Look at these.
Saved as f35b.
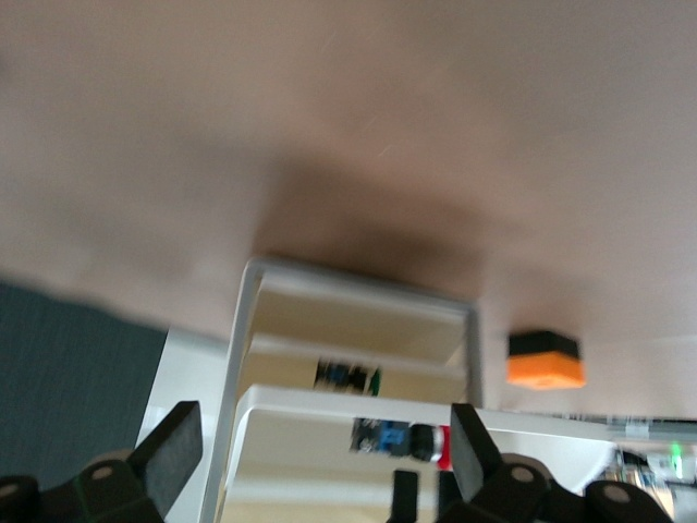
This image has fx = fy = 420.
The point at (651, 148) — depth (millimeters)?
247 millimetres
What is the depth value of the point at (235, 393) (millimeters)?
400 millimetres
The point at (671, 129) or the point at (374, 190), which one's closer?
the point at (671, 129)
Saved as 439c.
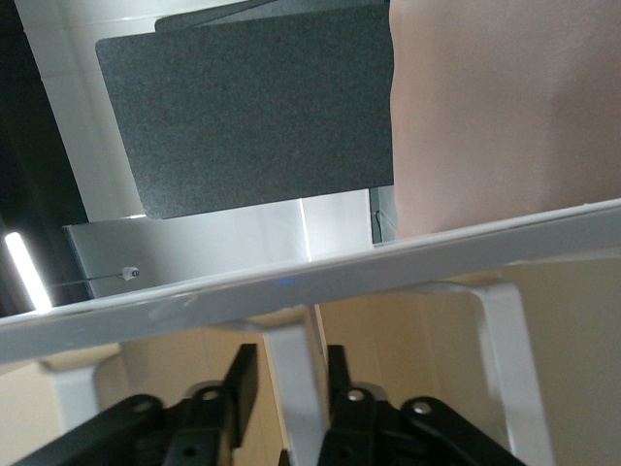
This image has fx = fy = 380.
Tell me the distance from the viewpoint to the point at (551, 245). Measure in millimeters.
113 millimetres
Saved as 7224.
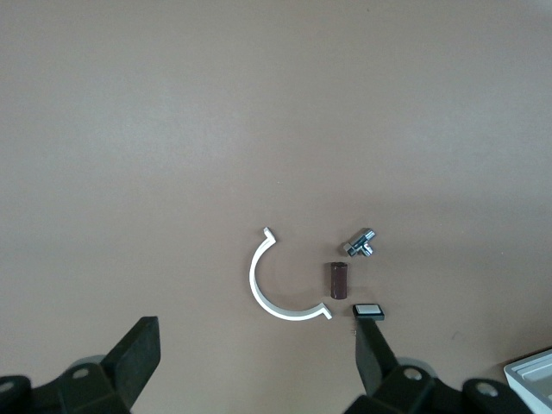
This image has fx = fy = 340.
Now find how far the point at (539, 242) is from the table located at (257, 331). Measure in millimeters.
543 millimetres
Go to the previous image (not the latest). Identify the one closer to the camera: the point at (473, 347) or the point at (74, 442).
the point at (74, 442)
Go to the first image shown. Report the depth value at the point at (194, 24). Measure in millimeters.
207 millimetres
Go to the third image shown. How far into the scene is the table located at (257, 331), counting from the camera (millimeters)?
625 millimetres
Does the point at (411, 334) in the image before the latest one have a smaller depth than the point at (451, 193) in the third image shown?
yes
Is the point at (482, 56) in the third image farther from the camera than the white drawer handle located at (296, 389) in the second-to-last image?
yes
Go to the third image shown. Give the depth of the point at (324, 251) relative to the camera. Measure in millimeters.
604 millimetres
